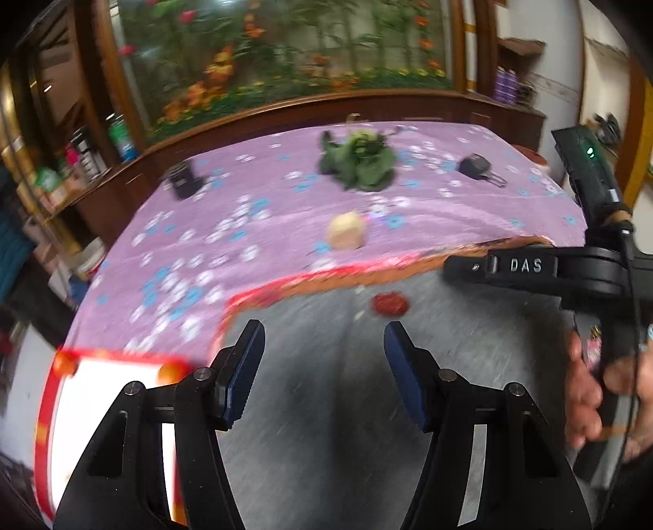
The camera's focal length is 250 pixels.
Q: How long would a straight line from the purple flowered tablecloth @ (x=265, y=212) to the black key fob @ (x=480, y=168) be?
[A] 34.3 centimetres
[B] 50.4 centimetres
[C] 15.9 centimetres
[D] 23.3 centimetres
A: [A]
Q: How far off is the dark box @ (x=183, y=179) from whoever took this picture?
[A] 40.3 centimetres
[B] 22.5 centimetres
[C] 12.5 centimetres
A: [A]
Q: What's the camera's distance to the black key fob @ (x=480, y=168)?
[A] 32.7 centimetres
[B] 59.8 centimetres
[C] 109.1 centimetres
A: [A]
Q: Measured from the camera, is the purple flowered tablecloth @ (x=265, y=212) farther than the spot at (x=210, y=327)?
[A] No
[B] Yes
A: [B]
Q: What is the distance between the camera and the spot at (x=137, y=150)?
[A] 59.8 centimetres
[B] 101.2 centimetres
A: [B]
